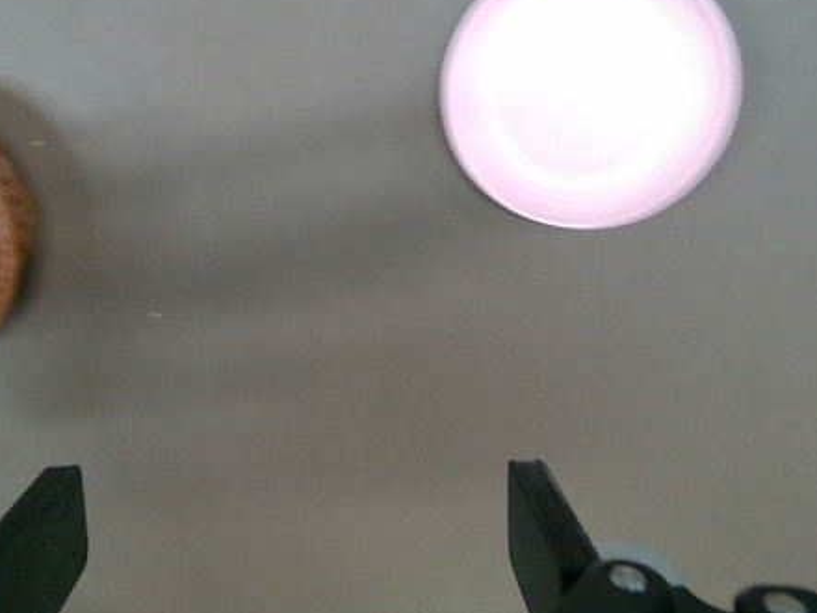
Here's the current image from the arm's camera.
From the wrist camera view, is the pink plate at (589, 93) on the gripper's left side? No.
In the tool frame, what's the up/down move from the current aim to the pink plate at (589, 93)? Up 10.4 cm.
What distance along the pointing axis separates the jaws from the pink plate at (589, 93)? 36.7 cm.
